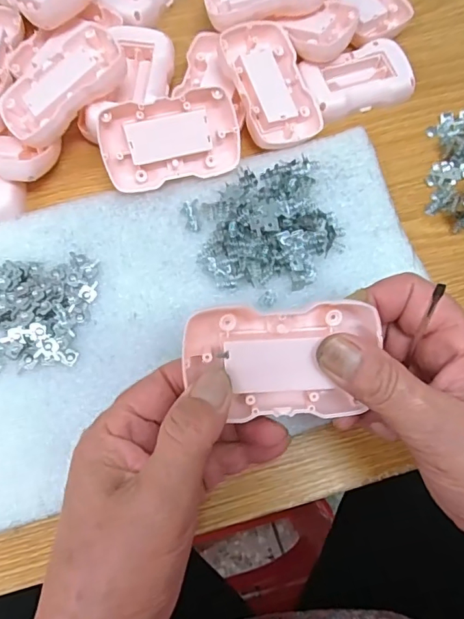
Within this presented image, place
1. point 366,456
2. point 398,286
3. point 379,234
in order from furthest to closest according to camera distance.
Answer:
point 379,234, point 366,456, point 398,286

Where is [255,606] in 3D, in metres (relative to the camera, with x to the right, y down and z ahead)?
(0.023, 0.283, 0.449)

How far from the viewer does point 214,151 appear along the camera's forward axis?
12.69 inches

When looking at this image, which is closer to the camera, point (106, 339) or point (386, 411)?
point (386, 411)

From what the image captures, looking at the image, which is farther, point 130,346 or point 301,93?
point 301,93

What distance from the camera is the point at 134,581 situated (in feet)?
0.572

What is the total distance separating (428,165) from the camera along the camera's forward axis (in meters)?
0.345

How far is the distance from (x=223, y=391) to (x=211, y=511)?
3.89 inches

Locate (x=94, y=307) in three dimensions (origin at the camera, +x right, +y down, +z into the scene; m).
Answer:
(-0.086, -0.001, 0.293)

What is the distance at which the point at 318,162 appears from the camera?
0.332 m

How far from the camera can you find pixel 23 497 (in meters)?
0.259

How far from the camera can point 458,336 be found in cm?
20.7

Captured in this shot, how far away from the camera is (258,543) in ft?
3.136

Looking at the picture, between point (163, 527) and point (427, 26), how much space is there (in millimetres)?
420

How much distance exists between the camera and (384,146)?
350mm

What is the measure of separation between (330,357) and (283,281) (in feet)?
0.334

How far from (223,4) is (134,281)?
0.225 m

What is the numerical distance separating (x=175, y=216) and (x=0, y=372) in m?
0.146

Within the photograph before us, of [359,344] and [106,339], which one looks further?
[106,339]

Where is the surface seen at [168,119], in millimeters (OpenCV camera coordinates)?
(-40, -121, 300)

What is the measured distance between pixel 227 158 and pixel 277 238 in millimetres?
74

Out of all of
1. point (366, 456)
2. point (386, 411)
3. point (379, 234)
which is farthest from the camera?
point (379, 234)

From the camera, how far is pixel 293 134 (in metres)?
0.337
